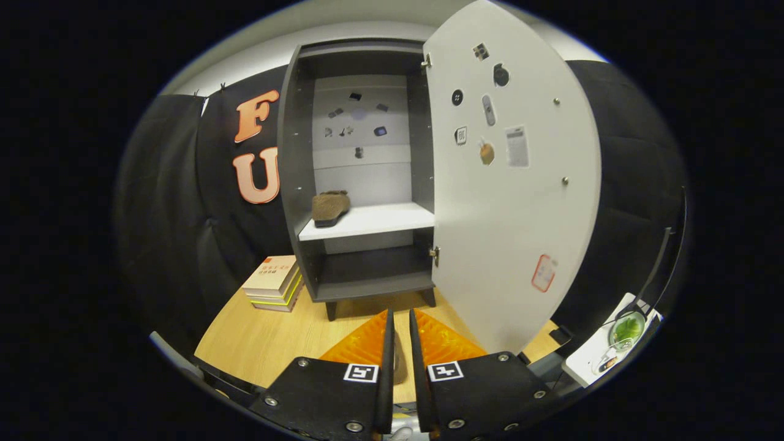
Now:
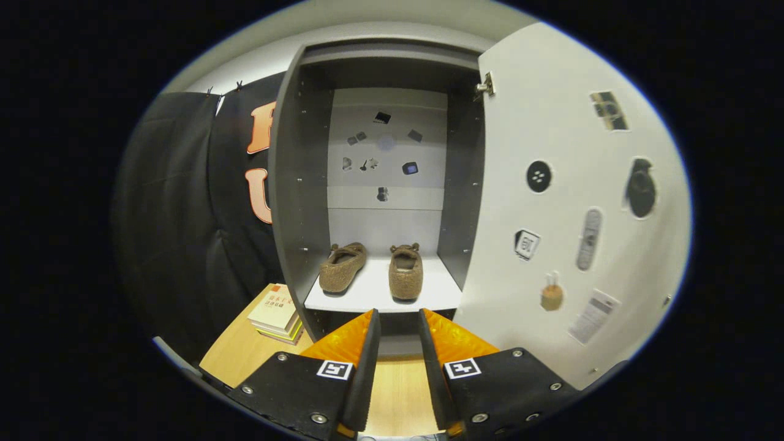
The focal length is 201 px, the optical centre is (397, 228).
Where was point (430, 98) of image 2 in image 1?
[393, 79]
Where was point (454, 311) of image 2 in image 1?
[432, 228]
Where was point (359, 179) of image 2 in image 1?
[339, 143]
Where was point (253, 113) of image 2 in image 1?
[239, 108]
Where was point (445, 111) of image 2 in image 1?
[405, 88]
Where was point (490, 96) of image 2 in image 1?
[430, 68]
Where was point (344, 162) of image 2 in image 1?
[326, 131]
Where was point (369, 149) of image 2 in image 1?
[345, 120]
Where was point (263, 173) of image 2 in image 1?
[251, 157]
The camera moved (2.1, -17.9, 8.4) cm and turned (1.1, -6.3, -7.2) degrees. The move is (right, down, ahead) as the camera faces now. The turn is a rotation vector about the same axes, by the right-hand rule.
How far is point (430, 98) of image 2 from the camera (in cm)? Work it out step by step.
In image 1: (393, 79)
Lens distortion: too large to triangulate
Depth: about 49.4 cm
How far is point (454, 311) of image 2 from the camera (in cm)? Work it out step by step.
In image 1: (432, 228)
Lens distortion: too large to triangulate
Depth: about 39.9 cm
